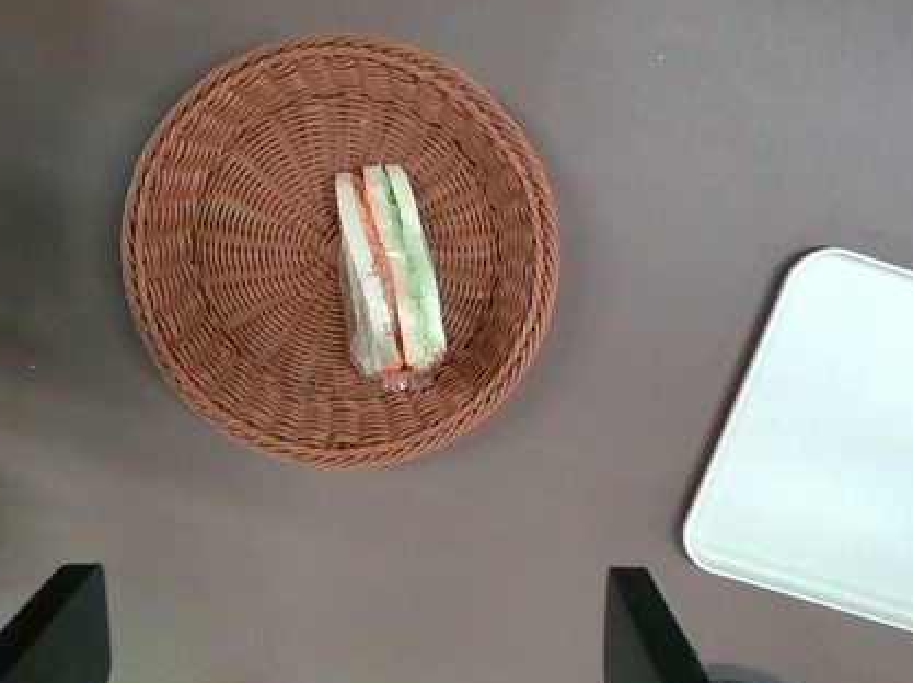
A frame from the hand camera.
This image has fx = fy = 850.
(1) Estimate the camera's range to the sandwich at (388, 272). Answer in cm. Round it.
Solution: 53 cm
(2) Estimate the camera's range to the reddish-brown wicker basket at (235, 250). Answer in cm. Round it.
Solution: 61 cm
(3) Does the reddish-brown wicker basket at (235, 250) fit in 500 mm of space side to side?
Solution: Yes
